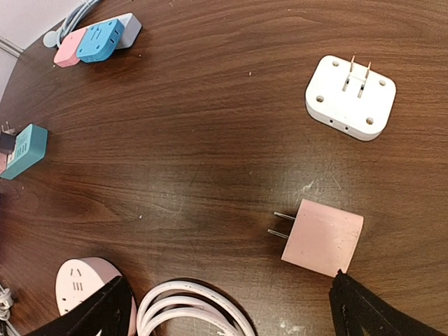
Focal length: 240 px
> The white adapter at pixel (350, 97) sideways from the fingers: how far (millimeters)? Return JSON. Use signs: + is right.
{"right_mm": 88}
> Left or right: where is the loose pink adapter at pixel (322, 238) relative to the jaws? Return JSON.
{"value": "right"}
> How far does the hand need to go straight ahead to be even with the loose pink adapter at pixel (322, 238) (millimeters)? Return JSON.
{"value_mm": 39}
> The white adapter at pixel (350, 97) — depth (millimeters)? Return JSON.
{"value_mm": 152}
> In the image seen by the wrist camera, must the arm shift upward or downward to aim at the white adapter at pixel (350, 97)? Return JSON.
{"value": "up"}
